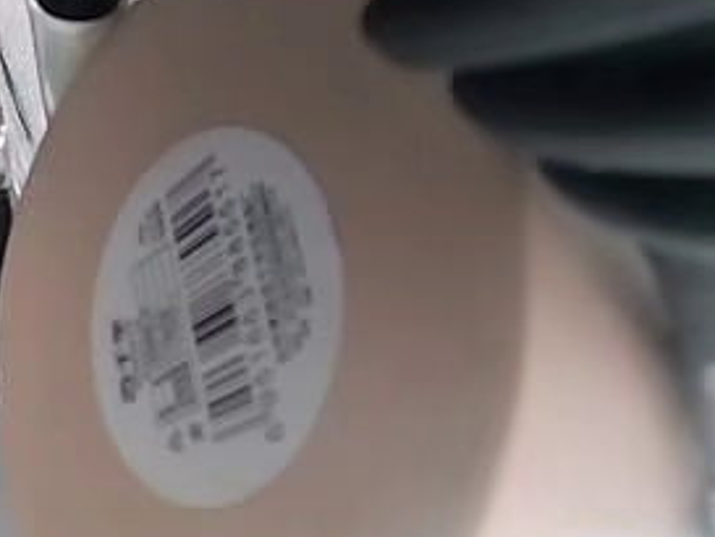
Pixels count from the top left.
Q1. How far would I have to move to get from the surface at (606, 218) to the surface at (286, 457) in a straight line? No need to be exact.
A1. 3 cm.

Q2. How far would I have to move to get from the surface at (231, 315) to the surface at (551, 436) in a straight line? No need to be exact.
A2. 3 cm.

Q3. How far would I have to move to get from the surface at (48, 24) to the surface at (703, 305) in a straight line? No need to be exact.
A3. 9 cm.

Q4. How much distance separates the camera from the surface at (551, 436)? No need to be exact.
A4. 7 cm.

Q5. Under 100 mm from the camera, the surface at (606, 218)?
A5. Yes.

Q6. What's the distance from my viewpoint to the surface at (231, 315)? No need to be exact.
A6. 8 cm.

